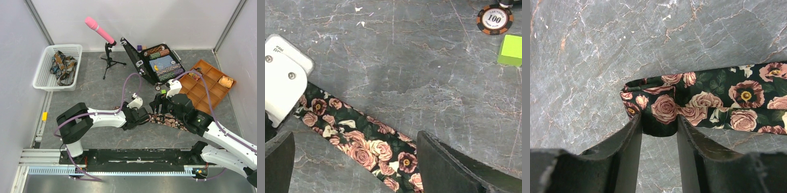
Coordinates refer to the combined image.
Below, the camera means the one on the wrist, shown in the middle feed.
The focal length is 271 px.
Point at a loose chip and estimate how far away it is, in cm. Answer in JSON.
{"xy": [494, 19], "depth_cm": 32.1}
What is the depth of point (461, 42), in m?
0.329
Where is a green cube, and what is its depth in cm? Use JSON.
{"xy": [513, 50], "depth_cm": 28.7}
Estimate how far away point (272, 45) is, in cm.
19.6
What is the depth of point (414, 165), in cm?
30.0
